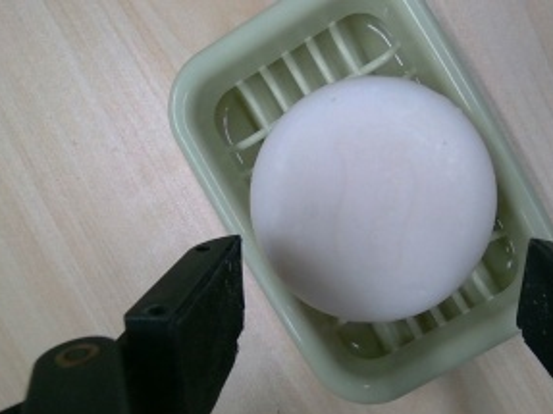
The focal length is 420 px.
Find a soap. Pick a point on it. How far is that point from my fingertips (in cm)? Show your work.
Where the fingertips would meet: pixel (373, 255), depth ≈ 11.2 cm
Soap: pixel (372, 197), depth ≈ 10.4 cm
Ahead = object depth - fingertip depth = 10.4 - 11.2 = -0.8 cm
Right of the fingertips ≈ -0.1 cm
Down from the fingertips ≈ -1.5 cm
Straight-line distance = sqrt(ahead^2 + right^2 + down^2) = sqrt((-0.8)^2 + (-0.1)^2 + (-1.5)^2) = 1.7 cm
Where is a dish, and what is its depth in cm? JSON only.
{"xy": [205, 87], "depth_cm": 12.7}
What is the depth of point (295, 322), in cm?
12.9
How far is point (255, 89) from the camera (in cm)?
14.1
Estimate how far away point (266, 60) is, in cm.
13.0
